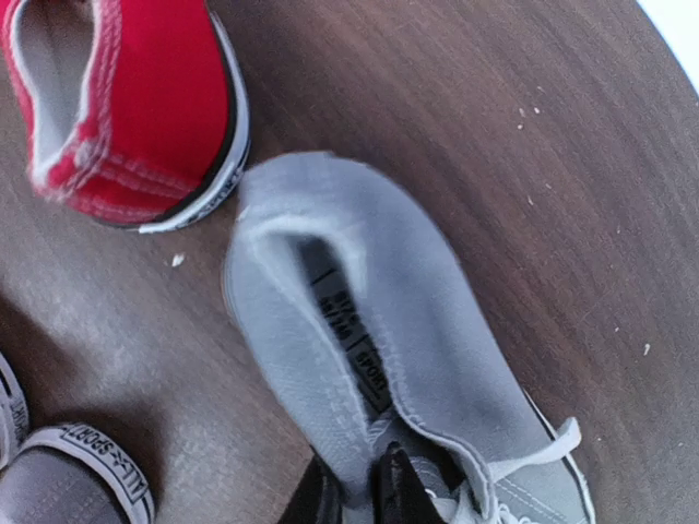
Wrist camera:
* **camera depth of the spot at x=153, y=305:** 0.118 m
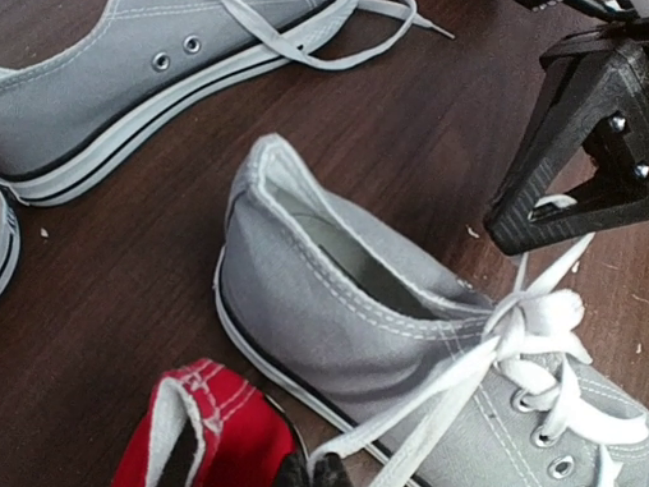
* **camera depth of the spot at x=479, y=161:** 0.232 m
